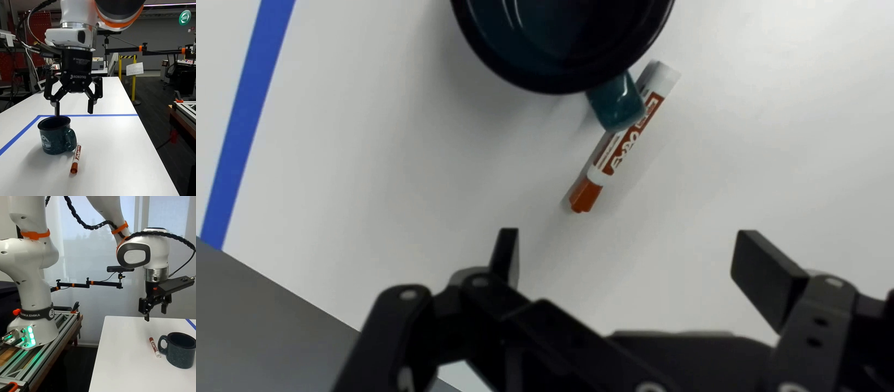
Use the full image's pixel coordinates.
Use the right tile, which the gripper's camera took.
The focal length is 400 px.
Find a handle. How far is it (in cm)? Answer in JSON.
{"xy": [616, 107], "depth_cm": 20.2}
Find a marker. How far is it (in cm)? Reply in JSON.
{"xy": [620, 155], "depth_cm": 27.7}
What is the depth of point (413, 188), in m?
0.324
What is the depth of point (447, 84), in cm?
29.0
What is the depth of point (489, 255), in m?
0.336
